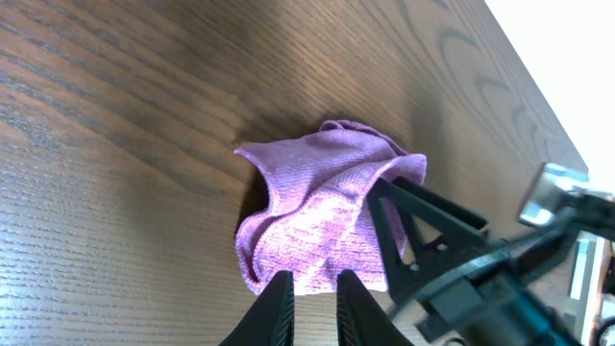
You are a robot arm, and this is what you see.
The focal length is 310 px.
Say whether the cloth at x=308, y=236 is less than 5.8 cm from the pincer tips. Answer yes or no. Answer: no
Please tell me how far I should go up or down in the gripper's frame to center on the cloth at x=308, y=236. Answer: down by 6.8 cm
